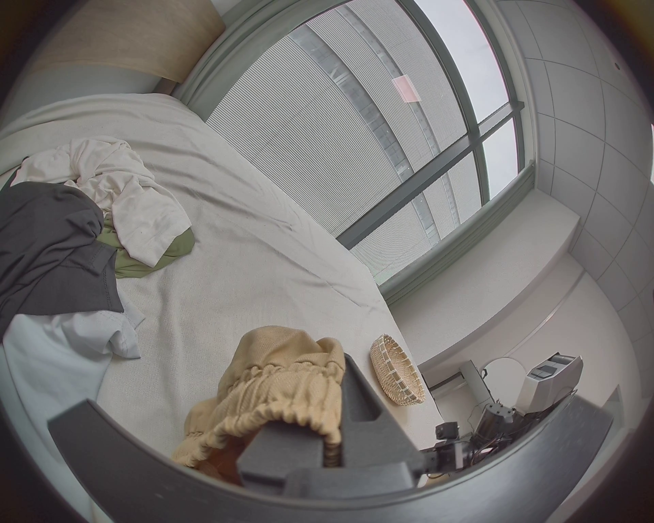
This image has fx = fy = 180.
Camera distance of the spot at [342, 260]?
a) 29.2 cm b) 109.6 cm c) 56.6 cm d) 212.3 cm
Answer: b)
Tell me the distance from the viewpoint to the spot at [293, 124].
a) 91.6 cm b) 448.2 cm c) 155.6 cm d) 264.1 cm
Answer: a)
Does the spot at [245, 107] lie farther from the camera than the spot at [436, 209]?
a) Yes b) No
Answer: b)
Which object, the spot at [334, 291] or the spot at [394, 252], has more distance to the camera?
a) the spot at [334, 291] b) the spot at [394, 252]
Answer: b)
What's the camera's distance to the spot at [328, 175]?
a) 118.6 cm b) 66.7 cm
Answer: a)
